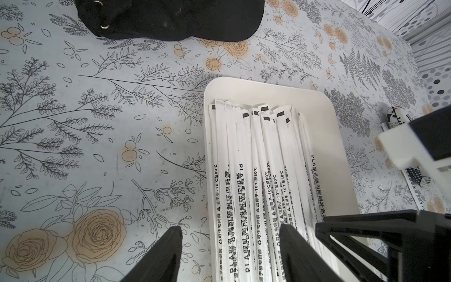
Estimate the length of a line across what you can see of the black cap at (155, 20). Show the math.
Physical size ~ 22.2 cm
Endpoints: (82, 20), (260, 20)
Size in the image = 260 - 82 = 178 px
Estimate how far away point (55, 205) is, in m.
0.125
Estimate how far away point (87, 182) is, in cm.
13.6
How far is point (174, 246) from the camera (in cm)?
8.4
